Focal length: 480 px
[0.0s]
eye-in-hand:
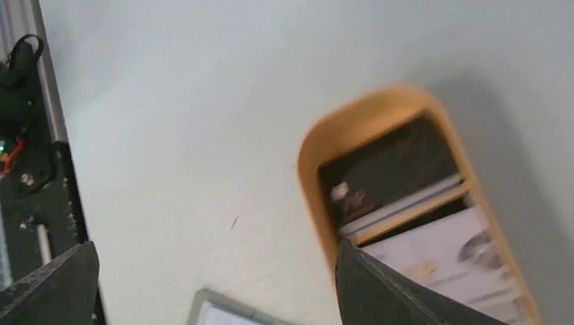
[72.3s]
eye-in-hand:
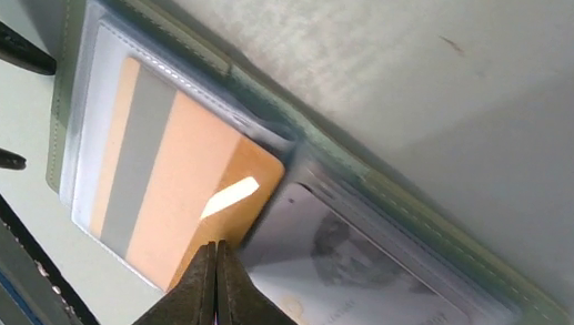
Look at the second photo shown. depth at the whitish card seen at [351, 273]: 13.2 cm
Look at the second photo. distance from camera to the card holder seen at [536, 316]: 11.8 cm
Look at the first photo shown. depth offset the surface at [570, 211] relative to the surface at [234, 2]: -14.7 cm
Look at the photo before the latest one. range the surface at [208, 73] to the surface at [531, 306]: 31.6 cm
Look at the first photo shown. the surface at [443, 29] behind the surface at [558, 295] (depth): 6.5 cm
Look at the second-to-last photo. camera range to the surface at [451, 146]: 32.0 cm
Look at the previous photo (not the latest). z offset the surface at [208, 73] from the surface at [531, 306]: 17.3 cm
